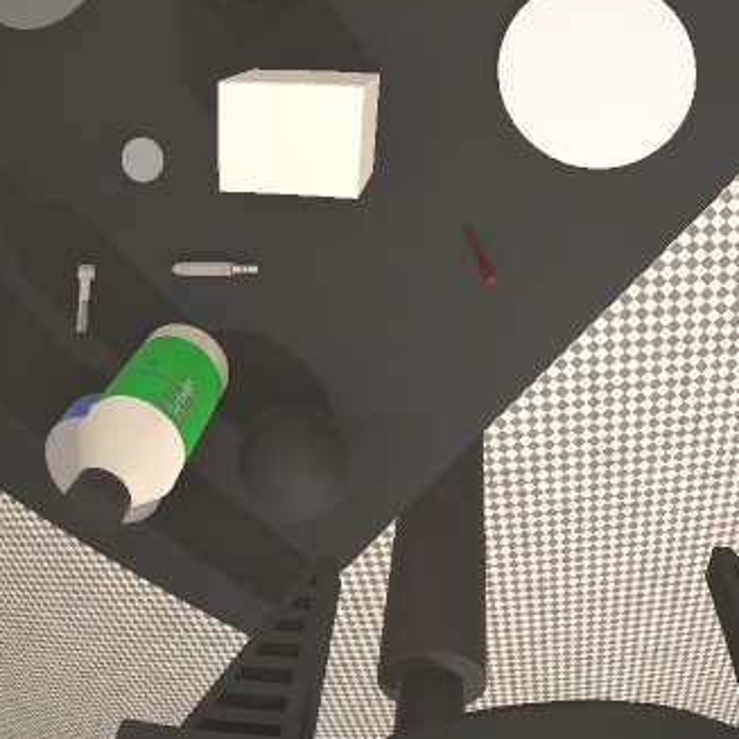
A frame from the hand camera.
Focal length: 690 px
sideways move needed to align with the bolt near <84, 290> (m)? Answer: 0.233 metres to the left.
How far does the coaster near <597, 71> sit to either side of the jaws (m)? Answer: 0.048 metres to the right.
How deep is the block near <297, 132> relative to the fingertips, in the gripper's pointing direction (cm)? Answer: 18.7 centimetres.
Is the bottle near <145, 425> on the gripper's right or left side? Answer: Left.
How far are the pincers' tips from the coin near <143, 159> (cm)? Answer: 30.3 centimetres.
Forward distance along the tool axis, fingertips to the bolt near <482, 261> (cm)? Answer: 23.5 centimetres.
